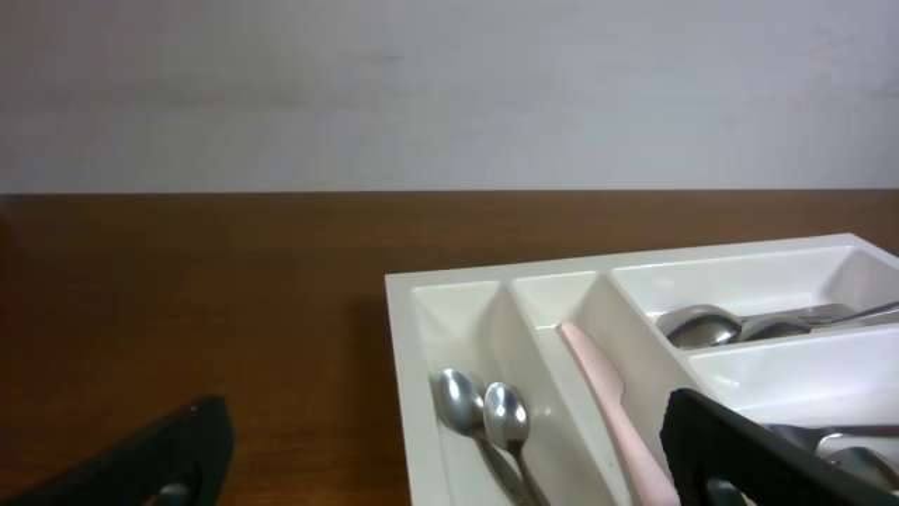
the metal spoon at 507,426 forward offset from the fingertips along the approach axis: 13cm
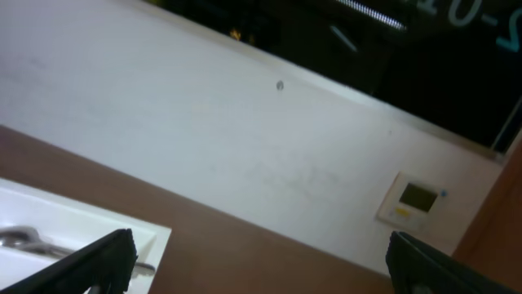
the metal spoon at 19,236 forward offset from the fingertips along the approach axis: 19cm
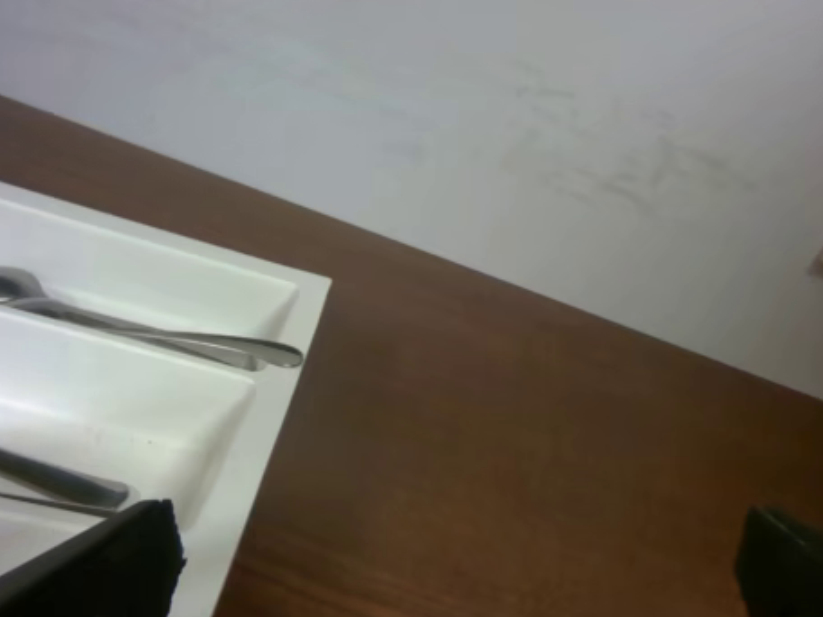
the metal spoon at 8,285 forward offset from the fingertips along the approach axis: 24cm
